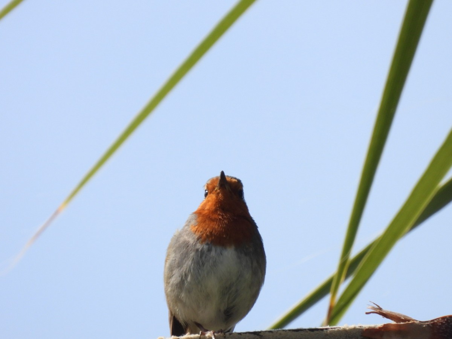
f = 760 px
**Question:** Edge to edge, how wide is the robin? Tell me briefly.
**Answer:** A grasp on the robin requires a jaw opening of about 66 millimetres.

